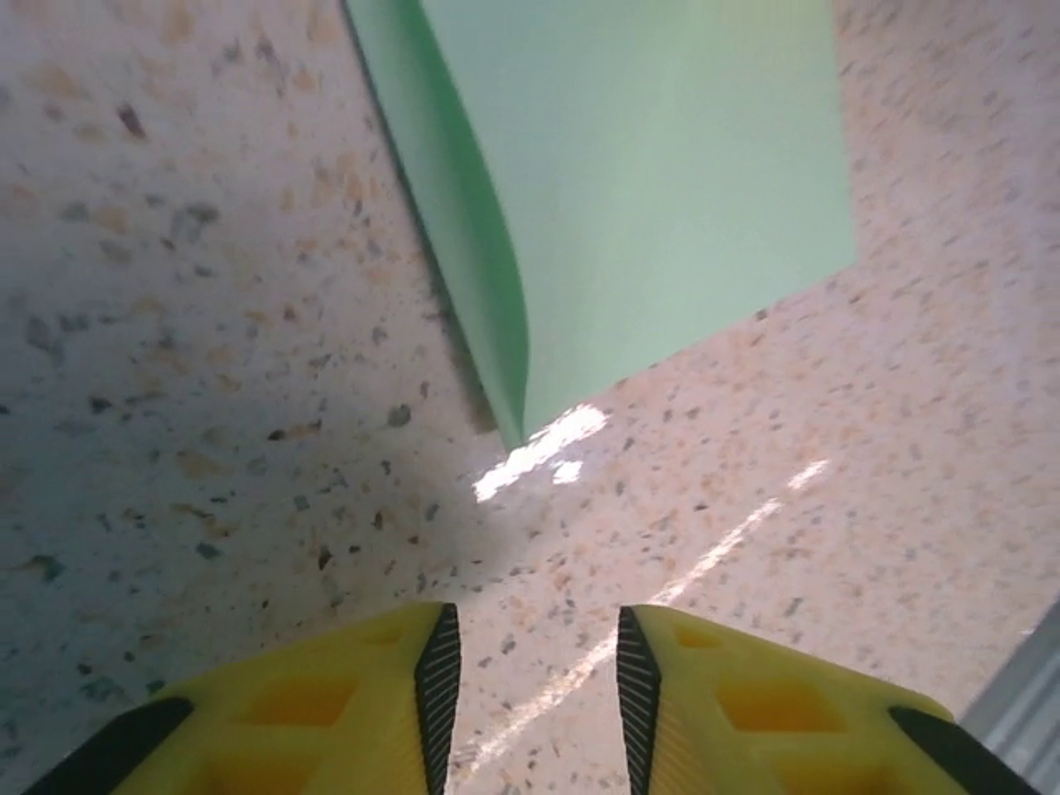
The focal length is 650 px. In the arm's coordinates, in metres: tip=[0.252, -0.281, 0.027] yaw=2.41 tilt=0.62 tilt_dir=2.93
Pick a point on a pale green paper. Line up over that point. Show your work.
Pale green paper: pixel (623, 166)
Where the gripper would land: (484, 586)
Offset right in the image ≈ 0.026 m
Offset up in the image ≈ 0.069 m
Image right, in the arm's axes = (cos(yaw), sin(yaw)) = (cos(2.41), sin(2.41)) = (-0.744, 0.668)
Image up, in the arm's axes = (-sin(yaw), cos(yaw)) = (-0.668, -0.744)
Move = offset right × image right + offset up × image up = 0.026 × (-0.744, 0.668) + 0.069 × (-0.668, -0.744) = (-0.065, -0.034) m
Goal = tip + move = (0.252, -0.281) + (-0.065, -0.034) = (0.187, -0.315) m
Distance to move = √((-0.065)² + (-0.034)²) = 0.073 m
Lined up already (within 0.02 m)? 0.073 ≥ 0.02, so no
